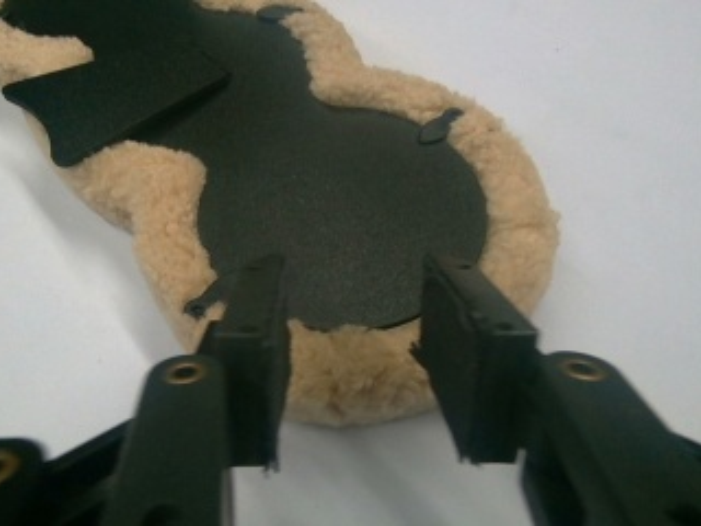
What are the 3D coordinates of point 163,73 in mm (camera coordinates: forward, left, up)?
(181, 73, 74)

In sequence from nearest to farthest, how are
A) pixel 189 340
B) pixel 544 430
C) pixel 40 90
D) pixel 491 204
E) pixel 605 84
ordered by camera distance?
1. pixel 544 430
2. pixel 189 340
3. pixel 491 204
4. pixel 40 90
5. pixel 605 84

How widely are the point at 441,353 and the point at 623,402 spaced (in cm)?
3.1

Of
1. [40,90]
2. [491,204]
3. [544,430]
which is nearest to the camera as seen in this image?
[544,430]

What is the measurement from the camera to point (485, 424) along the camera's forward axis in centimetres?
7.6

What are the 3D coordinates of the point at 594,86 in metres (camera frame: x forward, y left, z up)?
(0.233, -0.115, 0.083)

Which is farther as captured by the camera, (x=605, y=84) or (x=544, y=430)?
(x=605, y=84)

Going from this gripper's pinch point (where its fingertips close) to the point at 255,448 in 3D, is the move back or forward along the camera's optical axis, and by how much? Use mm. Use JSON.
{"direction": "back", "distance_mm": 40}

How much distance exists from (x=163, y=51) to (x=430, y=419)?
173mm

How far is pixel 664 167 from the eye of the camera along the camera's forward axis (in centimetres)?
20.6

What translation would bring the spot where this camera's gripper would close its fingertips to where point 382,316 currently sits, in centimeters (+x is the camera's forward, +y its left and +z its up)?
(0.6, -0.7, -0.7)

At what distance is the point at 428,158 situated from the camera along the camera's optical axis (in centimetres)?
16.6

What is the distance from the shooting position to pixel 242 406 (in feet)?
0.234

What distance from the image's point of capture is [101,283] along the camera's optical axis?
158 millimetres

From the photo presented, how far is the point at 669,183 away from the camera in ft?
0.661

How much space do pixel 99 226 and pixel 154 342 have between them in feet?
0.181

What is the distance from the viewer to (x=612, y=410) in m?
0.062

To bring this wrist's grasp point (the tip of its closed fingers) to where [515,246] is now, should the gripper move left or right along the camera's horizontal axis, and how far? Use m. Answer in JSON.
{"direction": "right", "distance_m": 0.045}

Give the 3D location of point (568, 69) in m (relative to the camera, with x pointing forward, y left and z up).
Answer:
(0.239, -0.105, 0.094)

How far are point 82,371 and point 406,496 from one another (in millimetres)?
103

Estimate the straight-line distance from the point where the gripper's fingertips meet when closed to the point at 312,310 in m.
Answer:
0.014

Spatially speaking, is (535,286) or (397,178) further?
(397,178)

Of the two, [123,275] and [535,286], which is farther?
[123,275]

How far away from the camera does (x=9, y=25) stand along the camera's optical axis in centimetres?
19.3

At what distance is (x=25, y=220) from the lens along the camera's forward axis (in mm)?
170

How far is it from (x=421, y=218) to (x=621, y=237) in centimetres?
8.7
